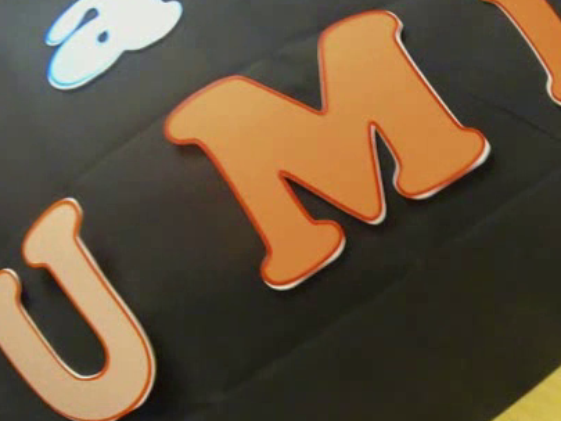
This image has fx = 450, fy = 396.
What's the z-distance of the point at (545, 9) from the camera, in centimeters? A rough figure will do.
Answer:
Around 33 centimeters.
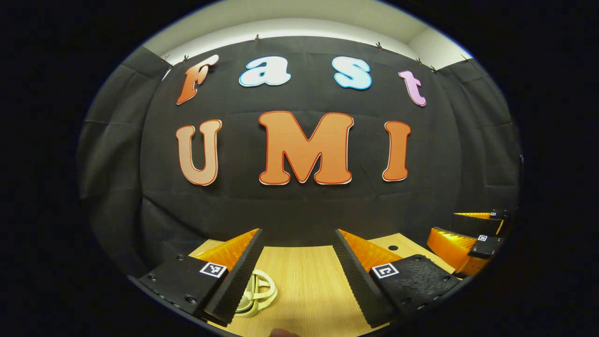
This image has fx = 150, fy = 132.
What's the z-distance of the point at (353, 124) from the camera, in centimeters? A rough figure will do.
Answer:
Around 44 centimeters.
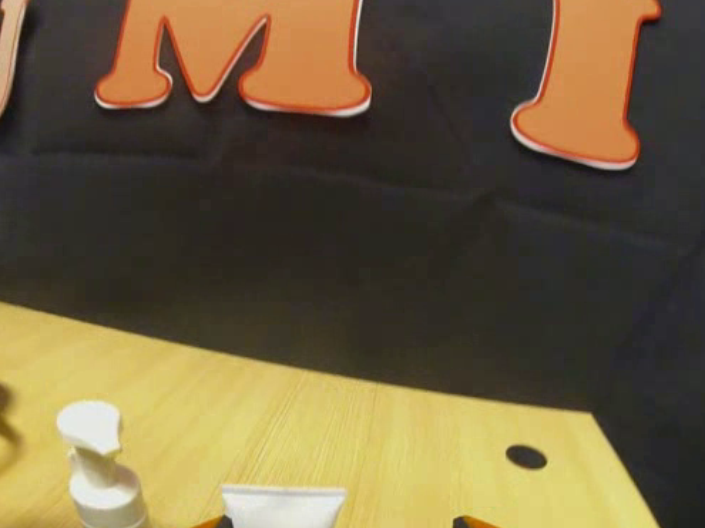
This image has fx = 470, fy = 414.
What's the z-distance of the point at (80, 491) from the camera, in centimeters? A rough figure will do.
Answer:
Around 18 centimeters.
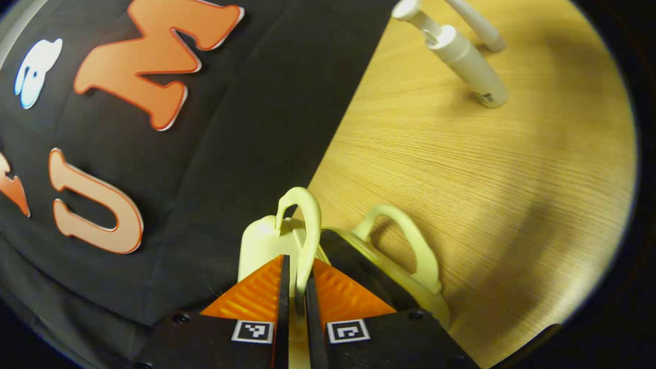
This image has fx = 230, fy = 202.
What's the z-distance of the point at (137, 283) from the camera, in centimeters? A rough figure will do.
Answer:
Around 23 centimeters.
